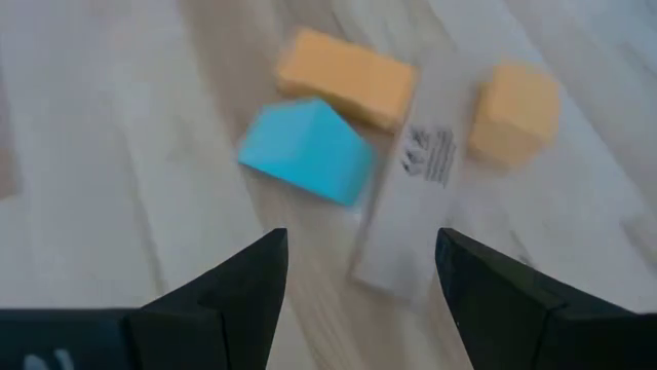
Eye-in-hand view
Operator: Suppose the orange cube at (514, 113) moved straight down the image without any sideways drift. Would it end up in the right half of the frame?
Robot: yes
Operator: To tow the orange block at (347, 76) farther from the orange cube at (514, 113), which way should the robot drag it, left or right?
Robot: left
